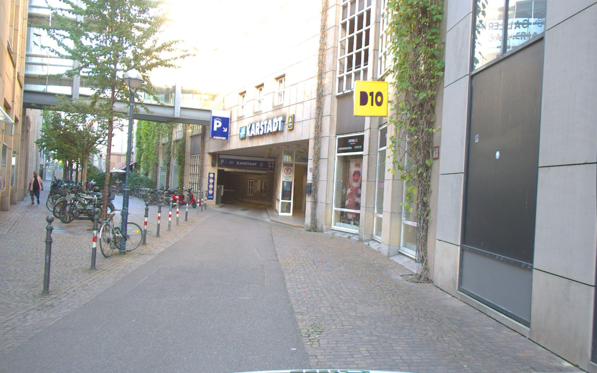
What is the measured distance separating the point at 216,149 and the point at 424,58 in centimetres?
2223

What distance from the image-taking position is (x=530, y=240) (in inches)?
218

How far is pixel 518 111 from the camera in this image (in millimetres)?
5896

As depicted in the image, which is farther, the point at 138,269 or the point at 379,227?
the point at 379,227

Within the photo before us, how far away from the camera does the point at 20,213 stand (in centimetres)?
1962

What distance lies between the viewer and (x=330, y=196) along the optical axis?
57.8 ft

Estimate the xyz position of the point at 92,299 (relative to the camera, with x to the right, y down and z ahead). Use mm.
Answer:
(-2944, 1546, 7022)

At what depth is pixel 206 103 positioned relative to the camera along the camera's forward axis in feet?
105

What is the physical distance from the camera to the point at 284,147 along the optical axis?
73.9ft

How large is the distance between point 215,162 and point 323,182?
589 inches

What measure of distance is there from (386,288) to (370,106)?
547 centimetres

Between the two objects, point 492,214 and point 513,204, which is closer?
point 513,204

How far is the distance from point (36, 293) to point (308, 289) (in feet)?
12.8

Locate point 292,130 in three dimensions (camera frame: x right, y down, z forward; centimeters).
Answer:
(-45, -207, 2040)

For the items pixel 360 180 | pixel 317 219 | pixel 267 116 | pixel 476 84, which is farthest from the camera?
pixel 267 116

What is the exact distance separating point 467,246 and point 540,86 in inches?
99.7

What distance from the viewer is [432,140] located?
8.84 meters

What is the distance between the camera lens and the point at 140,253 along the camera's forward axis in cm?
1167

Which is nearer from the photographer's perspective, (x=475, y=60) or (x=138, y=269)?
(x=475, y=60)

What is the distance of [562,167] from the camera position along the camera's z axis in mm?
4886

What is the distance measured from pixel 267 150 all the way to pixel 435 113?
16.3 metres

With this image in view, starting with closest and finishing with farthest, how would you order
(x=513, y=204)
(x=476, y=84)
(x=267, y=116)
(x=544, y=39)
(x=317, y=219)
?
(x=544, y=39)
(x=513, y=204)
(x=476, y=84)
(x=317, y=219)
(x=267, y=116)

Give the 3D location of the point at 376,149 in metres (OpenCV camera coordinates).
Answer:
(2.17, -0.96, 14.83)
